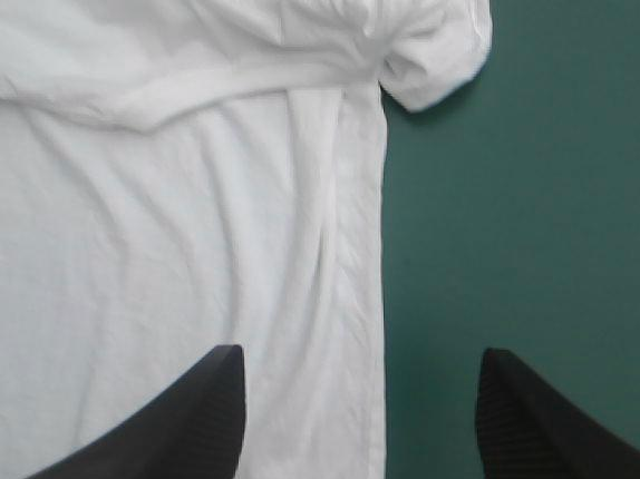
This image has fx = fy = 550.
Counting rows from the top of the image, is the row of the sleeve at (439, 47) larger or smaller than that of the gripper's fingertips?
Smaller

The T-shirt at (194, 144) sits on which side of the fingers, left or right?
left

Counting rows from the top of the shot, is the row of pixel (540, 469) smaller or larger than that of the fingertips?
Larger

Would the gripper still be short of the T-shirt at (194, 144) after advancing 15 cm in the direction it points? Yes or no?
Yes

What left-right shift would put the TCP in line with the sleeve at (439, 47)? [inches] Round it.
right 2

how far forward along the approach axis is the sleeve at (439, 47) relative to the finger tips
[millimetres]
278

